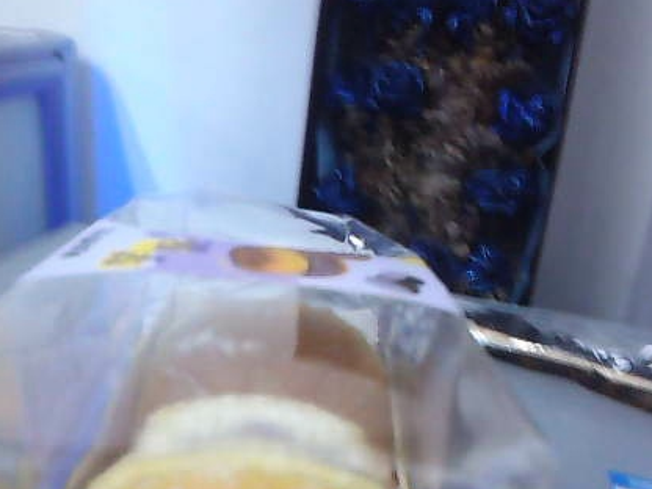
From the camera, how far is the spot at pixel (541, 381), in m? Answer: Estimated at 0.361 m.
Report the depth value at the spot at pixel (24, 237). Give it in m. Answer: Close to 0.722 m.
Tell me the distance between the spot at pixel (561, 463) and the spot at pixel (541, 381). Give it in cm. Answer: It comes to 6.7 cm.
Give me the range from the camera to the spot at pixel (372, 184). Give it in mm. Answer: The depth is 621 mm.
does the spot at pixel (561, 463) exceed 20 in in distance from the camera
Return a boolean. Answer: False
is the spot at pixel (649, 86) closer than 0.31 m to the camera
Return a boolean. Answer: False
